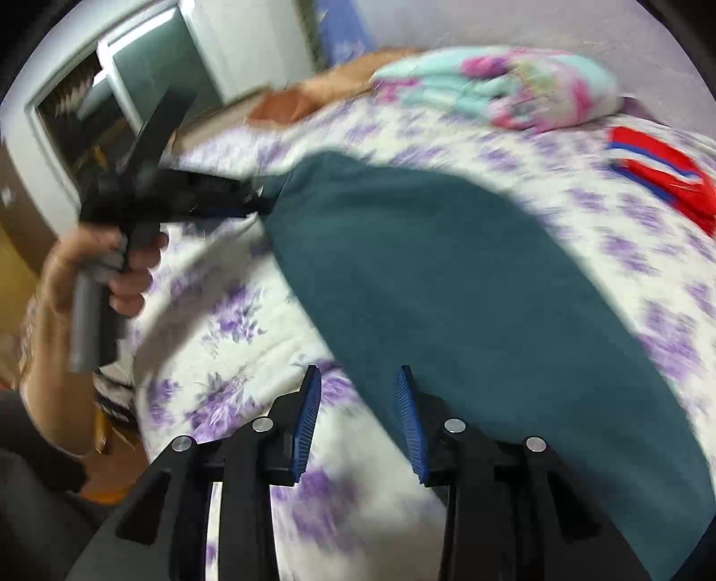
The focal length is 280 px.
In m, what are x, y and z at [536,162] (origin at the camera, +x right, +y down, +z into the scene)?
(0.195, -0.157, 0.228)

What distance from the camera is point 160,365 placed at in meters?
0.18

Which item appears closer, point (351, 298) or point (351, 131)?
point (351, 298)

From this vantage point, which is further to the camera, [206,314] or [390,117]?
[390,117]

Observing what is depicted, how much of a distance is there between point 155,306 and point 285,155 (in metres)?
0.32

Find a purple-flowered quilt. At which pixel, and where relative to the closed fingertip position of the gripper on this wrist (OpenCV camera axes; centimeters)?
[215, 357], offset (-10.2, 0.1, 4.3)

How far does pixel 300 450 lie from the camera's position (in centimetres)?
7.3

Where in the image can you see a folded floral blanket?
(505, 85)

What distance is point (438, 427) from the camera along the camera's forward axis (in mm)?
79

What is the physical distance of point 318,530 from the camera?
0.336 ft

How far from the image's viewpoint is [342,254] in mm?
198

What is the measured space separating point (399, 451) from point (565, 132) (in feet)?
1.48

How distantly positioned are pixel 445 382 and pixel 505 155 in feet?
0.83

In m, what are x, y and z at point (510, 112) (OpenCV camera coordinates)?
(0.206, -0.262, 0.265)

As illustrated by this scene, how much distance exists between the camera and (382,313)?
164mm

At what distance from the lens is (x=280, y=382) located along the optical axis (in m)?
0.15

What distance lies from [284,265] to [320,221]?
5.2cm

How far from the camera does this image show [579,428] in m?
0.10

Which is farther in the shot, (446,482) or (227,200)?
(227,200)
